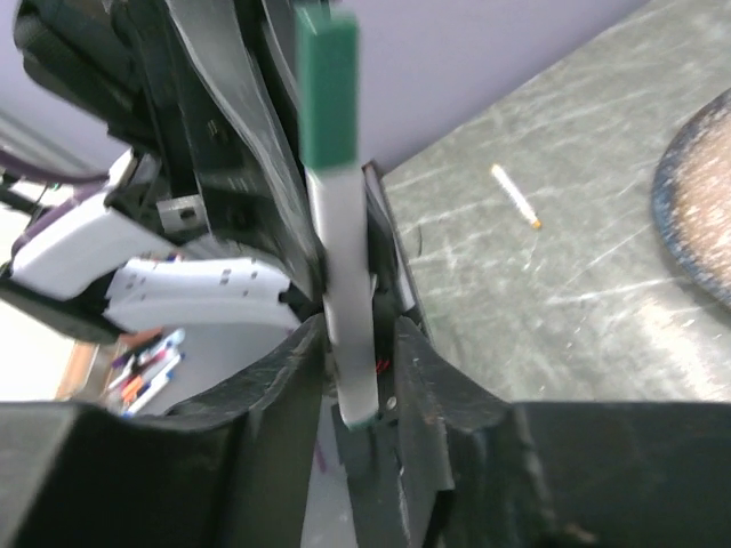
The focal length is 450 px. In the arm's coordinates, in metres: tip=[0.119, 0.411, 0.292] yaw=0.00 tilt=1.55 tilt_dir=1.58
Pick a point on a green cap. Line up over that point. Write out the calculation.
Green cap: pixel (326, 29)
Where the gripper would land: (358, 327)
Error right in the picture ≈ 0.043 m, ignoring height (the point only appears left of the landing spot because of the viewpoint)
Error up in the picture ≈ 0.022 m
Picture right, in the arm's axes = (cos(yaw), sin(yaw)) = (cos(0.00), sin(0.00)) = (1.000, 0.000)
Picture up, in the arm's axes = (-sin(yaw), cos(yaw)) = (0.000, 1.000)
Move = error right × picture right + error up × picture up = 0.043 × (1.000, 0.000) + 0.022 × (0.000, 1.000) = (0.043, 0.022) m
Target = tip + move = (0.119, 0.411) + (0.043, 0.022) = (0.162, 0.433) m
Distance to move = √(0.043² + 0.022²) = 0.048 m
Already lined up (within 0.02 m)? 0.048 ≥ 0.02, so no
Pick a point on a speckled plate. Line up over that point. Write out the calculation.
Speckled plate: pixel (679, 151)
Where the gripper would land: (358, 327)
Error right in the picture ≈ 0.165 m
Error up in the picture ≈ 0.255 m
Picture right, in the arm's axes = (cos(yaw), sin(yaw)) = (cos(0.00), sin(0.00)) = (1.000, 0.000)
Picture up, in the arm's axes = (-sin(yaw), cos(yaw)) = (0.000, 1.000)
Move = error right × picture right + error up × picture up = 0.165 × (1.000, 0.000) + 0.255 × (0.000, 1.000) = (0.165, 0.255) m
Target = tip + move = (0.119, 0.411) + (0.165, 0.255) = (0.284, 0.666) m
Distance to move = √(0.165² + 0.255²) = 0.304 m
Already lined up (within 0.02 m)? 0.304 ≥ 0.02, so no
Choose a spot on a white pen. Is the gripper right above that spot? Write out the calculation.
White pen: pixel (527, 210)
Where the gripper would land: (358, 327)
Error right in the picture ≈ 0.024 m
Error up in the picture ≈ 0.271 m
Picture right, in the arm's axes = (cos(yaw), sin(yaw)) = (cos(0.00), sin(0.00)) = (1.000, 0.000)
Picture up, in the arm's axes = (-sin(yaw), cos(yaw)) = (0.000, 1.000)
Move = error right × picture right + error up × picture up = 0.024 × (1.000, 0.000) + 0.271 × (0.000, 1.000) = (0.024, 0.271) m
Target = tip + move = (0.119, 0.411) + (0.024, 0.271) = (0.143, 0.682) m
Distance to move = √(0.024² + 0.271²) = 0.272 m
Lined up (within 0.02 m)? 0.272 ≥ 0.02, so no
